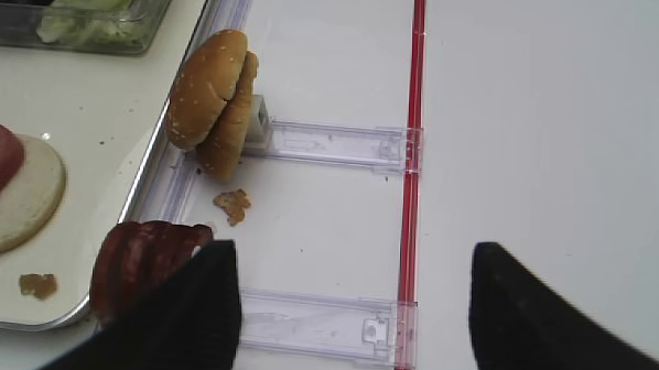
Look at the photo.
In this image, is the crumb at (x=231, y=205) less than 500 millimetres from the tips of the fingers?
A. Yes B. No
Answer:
A. Yes
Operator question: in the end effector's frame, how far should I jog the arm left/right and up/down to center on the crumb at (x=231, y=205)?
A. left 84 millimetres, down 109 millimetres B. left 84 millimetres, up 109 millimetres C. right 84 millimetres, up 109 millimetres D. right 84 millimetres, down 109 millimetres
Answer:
A. left 84 millimetres, down 109 millimetres
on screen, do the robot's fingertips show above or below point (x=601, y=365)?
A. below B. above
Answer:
B. above
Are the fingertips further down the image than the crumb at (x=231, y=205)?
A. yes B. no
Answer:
A. yes
